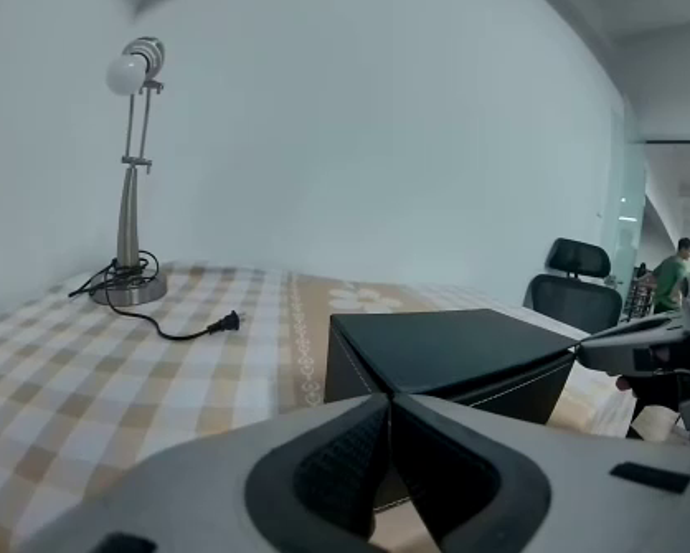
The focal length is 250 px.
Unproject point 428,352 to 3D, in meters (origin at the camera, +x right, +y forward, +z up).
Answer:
(0.053, 0.152, -0.050)

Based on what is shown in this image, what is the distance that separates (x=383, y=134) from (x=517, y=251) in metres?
0.750

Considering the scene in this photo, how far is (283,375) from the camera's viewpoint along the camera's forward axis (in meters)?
0.274

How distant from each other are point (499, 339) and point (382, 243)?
584 mm

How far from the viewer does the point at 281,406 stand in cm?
22.5

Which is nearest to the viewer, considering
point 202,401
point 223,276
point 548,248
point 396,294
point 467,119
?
point 202,401

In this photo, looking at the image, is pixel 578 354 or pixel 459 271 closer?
pixel 578 354

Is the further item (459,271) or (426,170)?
(459,271)

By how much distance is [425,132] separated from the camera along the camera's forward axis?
68.3 centimetres

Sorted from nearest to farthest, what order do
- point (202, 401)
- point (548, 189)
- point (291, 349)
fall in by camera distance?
point (202, 401)
point (291, 349)
point (548, 189)

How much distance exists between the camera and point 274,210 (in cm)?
64.0

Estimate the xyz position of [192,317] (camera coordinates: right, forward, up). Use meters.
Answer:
(-0.250, 0.382, -0.066)

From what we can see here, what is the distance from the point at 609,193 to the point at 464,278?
1.491 meters

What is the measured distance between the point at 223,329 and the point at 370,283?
46.3 centimetres

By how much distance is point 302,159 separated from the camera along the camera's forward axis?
0.623m

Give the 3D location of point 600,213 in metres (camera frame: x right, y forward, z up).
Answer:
(1.631, 1.082, 0.417)

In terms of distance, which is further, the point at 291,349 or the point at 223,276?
the point at 223,276

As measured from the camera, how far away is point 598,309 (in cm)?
84.5

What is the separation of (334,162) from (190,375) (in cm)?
59.2

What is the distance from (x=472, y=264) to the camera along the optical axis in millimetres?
853

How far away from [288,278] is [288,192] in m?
0.225

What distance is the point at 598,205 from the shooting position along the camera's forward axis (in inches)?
41.67

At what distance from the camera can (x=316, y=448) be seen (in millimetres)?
65
